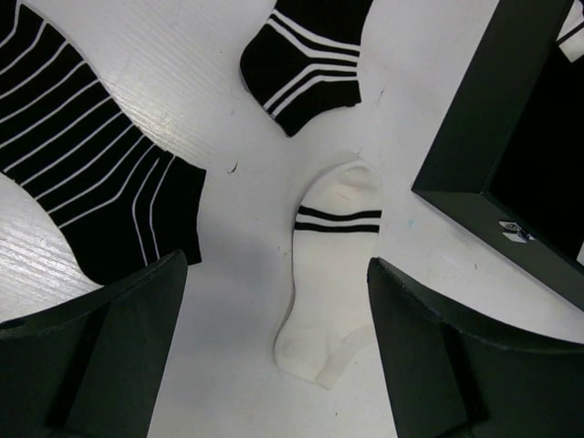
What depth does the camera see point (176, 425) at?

Estimated at 0.271 metres.

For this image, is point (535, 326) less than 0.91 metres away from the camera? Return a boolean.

true

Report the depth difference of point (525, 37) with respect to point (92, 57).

The gap is 0.072 metres.

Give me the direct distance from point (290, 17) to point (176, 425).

0.320 metres or so.

